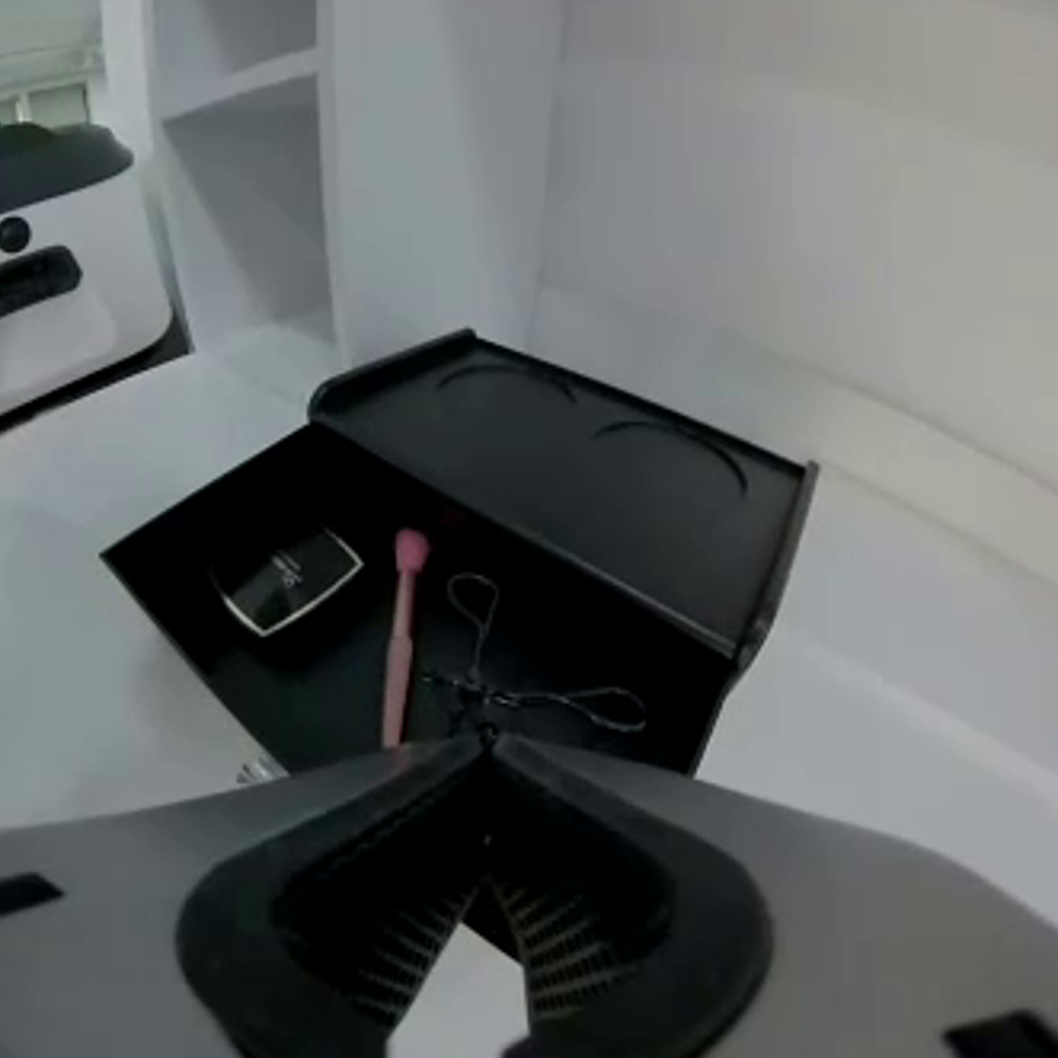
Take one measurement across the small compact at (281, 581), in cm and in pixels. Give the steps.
Physical span: about 6.9 cm
Edge pixels: (227, 609), (353, 546)
Apparent span = sqrt((353 - 227)^2 + (609 - 546)^2) = 141 px
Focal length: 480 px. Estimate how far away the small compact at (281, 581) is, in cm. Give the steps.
Distance = focal length * physical span / apparent span = 480 * 6.9 / 141 = 23.5 cm
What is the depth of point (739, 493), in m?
0.221
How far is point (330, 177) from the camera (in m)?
0.236
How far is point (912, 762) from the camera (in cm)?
17.9
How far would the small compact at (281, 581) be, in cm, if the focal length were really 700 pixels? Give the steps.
Distance = focal length * physical span / apparent span = 700 * 6.9 / 141 = 34.3 cm
